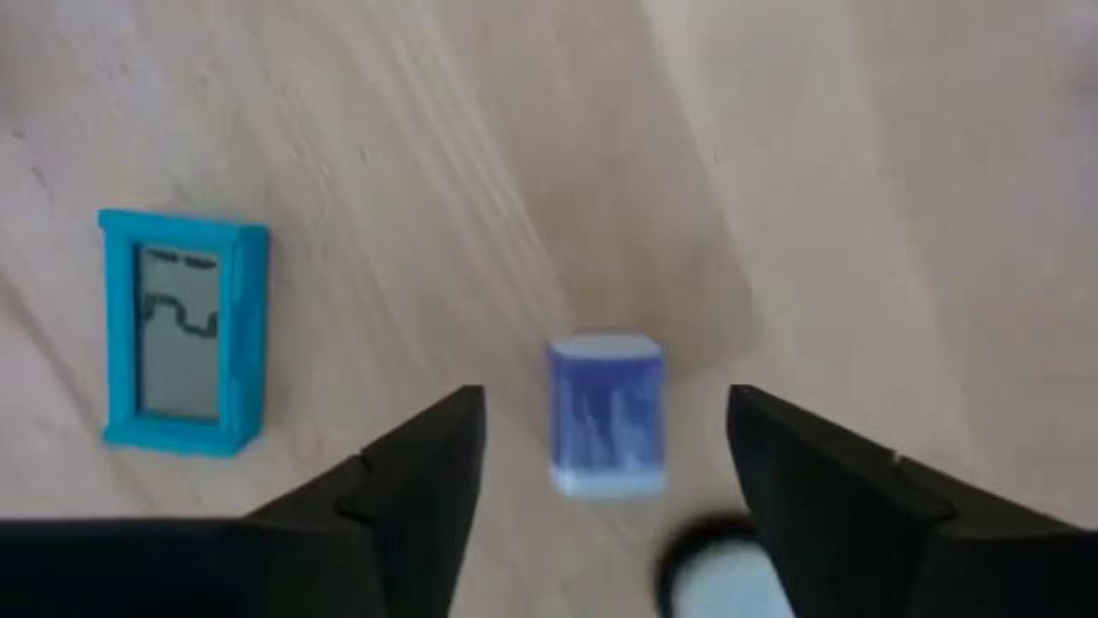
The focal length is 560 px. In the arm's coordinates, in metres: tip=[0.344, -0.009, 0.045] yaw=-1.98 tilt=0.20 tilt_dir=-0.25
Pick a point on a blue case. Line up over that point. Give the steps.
Blue case: pixel (608, 366)
Going straight down, the gripper lands at: (599, 377)
Error right in the picture ≈ 0.002 m
Error up in the picture ≈ 0.003 m
Picture right, in the arm's axes = (cos(yaw), sin(yaw)) = (cos(-1.98), sin(-1.98)) = (-0.398, -0.917)
Picture up, in the arm's axes = (-sin(yaw), cos(yaw)) = (0.917, -0.398)
Move = error right × picture right + error up × picture up = 0.002 × (-0.398, -0.917) + 0.003 × (0.917, -0.398) = (0.002, -0.003) m
Goal = tip + move = (0.344, -0.009) + (0.002, -0.003) = (0.346, -0.012) m
Length of the move = √(0.002² + (-0.003)²) = 0.004 m
Already lined up (within 0.02 m)? 0.004 < 0.02, so yes
